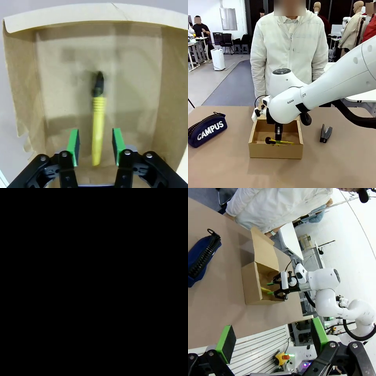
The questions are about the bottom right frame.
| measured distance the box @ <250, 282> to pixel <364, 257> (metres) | 4.24 |
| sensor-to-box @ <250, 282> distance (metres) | 0.62 |
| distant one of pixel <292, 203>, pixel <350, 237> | pixel <350, 237> |
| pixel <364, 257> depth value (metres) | 3.82 |
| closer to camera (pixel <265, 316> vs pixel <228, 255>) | pixel <228, 255> |
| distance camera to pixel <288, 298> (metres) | 1.06 |
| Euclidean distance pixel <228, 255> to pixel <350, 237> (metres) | 4.45 |
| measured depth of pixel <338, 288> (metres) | 4.16 |
